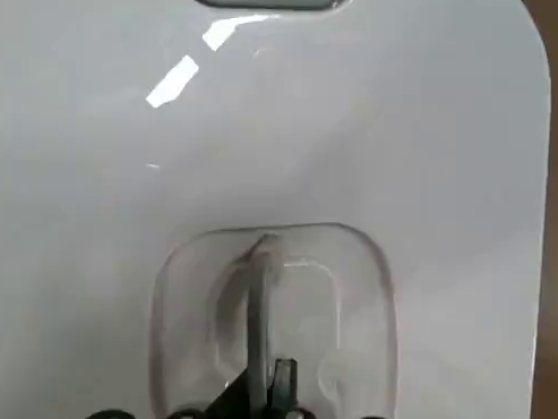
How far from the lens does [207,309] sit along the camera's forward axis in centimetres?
16.7

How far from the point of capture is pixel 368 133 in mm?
173

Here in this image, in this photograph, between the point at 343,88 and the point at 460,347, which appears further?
the point at 460,347

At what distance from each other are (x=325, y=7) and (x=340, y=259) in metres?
0.096

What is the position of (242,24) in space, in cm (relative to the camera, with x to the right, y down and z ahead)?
(-1.3, -6.7, 16.2)

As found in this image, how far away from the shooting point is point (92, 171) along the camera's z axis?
157 mm

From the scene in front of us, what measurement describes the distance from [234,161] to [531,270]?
0.137m

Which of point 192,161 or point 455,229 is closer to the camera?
point 192,161

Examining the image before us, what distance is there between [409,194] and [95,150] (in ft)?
0.396

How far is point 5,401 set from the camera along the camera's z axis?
15.7cm

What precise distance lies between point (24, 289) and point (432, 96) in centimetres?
17.1

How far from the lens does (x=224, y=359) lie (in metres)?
0.168

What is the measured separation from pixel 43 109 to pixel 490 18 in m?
0.171

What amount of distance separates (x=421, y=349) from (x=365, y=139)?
0.299 ft

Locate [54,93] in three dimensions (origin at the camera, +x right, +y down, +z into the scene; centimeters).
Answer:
(-7.6, -3.9, 15.2)

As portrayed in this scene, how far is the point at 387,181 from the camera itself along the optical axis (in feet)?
0.577

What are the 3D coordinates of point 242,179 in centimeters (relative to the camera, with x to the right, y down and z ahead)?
(-1.3, -1.1, 16.6)

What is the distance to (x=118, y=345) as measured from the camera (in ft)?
0.538

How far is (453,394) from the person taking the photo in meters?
0.195

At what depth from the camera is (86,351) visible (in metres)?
0.162
